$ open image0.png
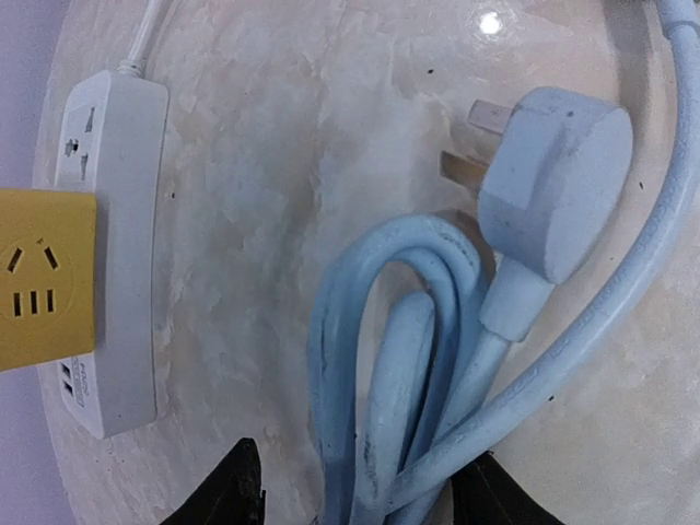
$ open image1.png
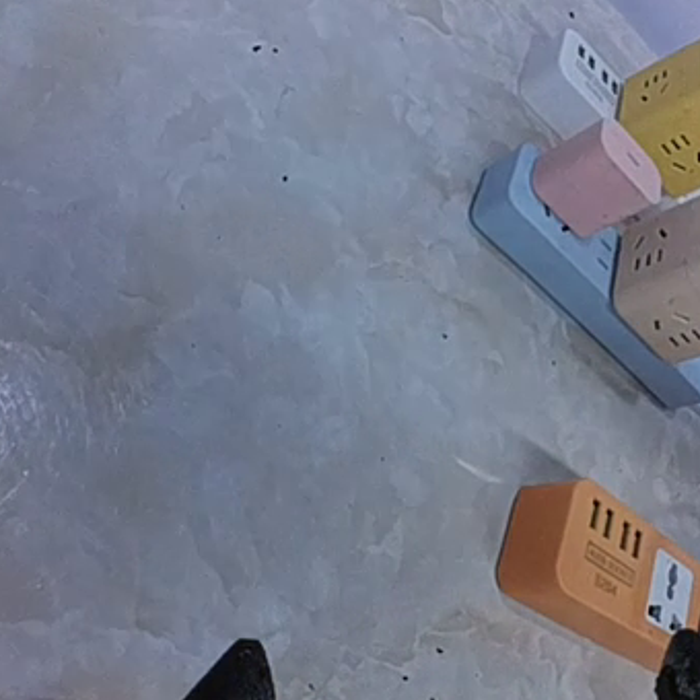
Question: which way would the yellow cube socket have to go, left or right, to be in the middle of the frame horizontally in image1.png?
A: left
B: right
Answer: A

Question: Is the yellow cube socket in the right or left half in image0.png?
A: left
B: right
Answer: A

